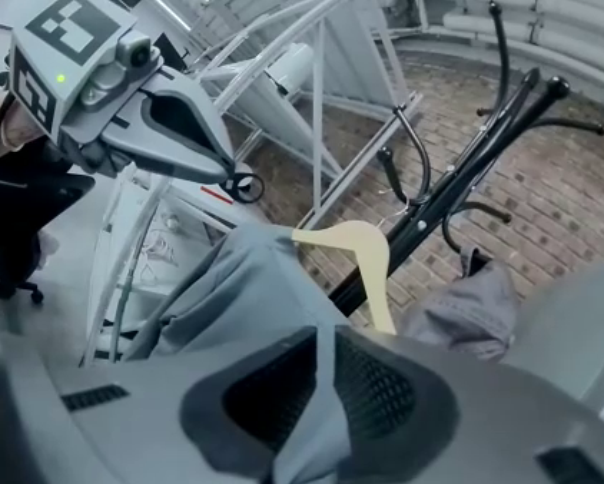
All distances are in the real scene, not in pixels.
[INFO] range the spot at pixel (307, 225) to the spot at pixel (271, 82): 0.588 meters
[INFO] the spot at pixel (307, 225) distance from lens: 0.959 meters
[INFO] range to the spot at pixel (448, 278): 0.656 meters
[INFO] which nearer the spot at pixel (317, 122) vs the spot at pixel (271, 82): the spot at pixel (271, 82)
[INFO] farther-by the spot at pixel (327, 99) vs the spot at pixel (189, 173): 1.068 meters
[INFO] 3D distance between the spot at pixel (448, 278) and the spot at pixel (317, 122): 0.715 meters
